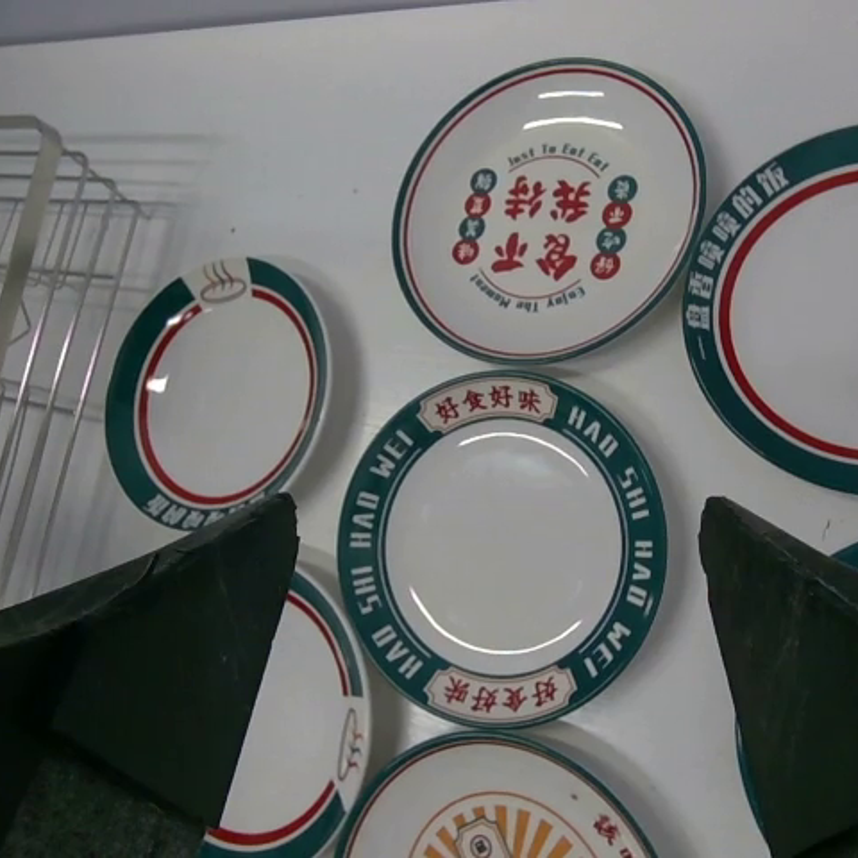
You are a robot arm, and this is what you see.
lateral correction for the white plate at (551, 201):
right
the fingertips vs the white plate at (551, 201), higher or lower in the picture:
lower
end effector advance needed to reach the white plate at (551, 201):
0.32 m
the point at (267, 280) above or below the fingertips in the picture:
above
